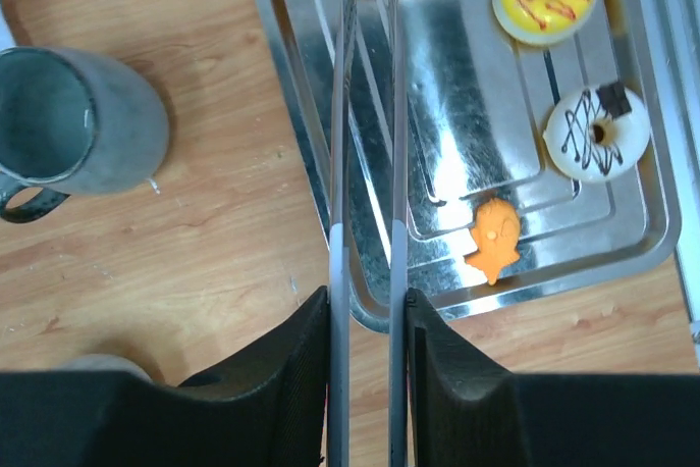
If a wipe transition reveals the image starting from the right edge, is the gripper revealed after or before the orange fish pastry at pixel (496, 228)?
Options: before | after
after
Pushing a blind up over this picture from the bottom, which disappears first: the orange fish pastry at pixel (496, 228) or the white donut at pixel (595, 143)?
Options: the white donut | the orange fish pastry
the orange fish pastry
